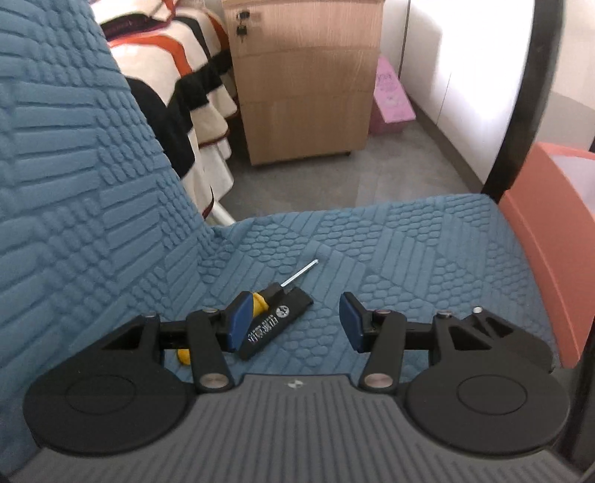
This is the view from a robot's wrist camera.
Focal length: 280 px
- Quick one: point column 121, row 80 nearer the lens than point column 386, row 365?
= no
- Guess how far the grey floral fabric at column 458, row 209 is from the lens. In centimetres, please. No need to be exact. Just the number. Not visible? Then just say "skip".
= skip
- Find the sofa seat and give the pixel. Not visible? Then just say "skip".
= column 409, row 253
